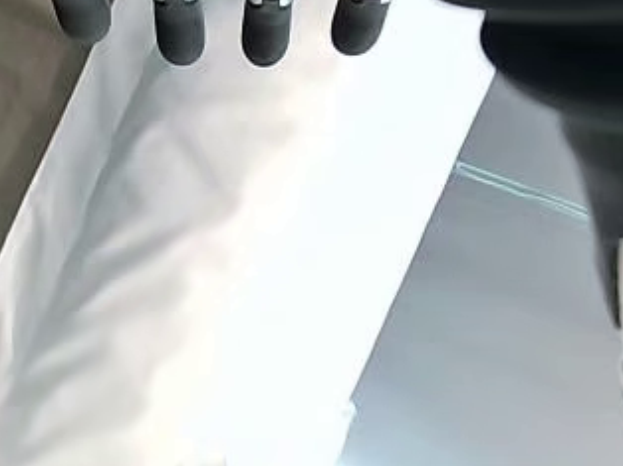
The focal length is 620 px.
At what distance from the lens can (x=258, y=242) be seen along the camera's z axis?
1.366 ft

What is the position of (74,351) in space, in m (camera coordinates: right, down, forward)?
(-0.148, 0.074, 0.383)

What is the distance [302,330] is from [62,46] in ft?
0.905

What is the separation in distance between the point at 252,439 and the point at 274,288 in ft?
0.433

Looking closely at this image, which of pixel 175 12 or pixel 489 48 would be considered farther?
pixel 175 12

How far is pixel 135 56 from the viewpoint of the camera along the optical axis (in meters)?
0.393

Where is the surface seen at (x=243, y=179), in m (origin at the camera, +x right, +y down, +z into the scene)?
(-0.045, -0.035, 0.397)

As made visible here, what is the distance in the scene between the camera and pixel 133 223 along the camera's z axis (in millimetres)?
385

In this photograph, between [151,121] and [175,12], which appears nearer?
[175,12]

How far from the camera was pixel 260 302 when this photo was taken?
439 mm

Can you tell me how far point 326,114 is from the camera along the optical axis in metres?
0.418

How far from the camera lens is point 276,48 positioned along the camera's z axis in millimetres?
167

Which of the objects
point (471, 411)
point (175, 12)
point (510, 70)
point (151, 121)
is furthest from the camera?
point (471, 411)

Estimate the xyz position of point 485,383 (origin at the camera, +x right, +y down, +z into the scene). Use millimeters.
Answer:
(428, 372, 1613)

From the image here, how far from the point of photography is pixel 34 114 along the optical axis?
42.0 cm

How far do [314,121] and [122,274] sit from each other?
16.0 centimetres

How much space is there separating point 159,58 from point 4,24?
0.132 meters

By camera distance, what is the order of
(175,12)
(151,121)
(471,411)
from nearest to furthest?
(175,12) → (151,121) → (471,411)

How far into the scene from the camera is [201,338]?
1.342 feet

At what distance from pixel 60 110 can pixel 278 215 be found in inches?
6.66

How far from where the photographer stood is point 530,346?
5.252 ft

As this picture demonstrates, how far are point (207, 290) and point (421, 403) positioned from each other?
1.340 metres
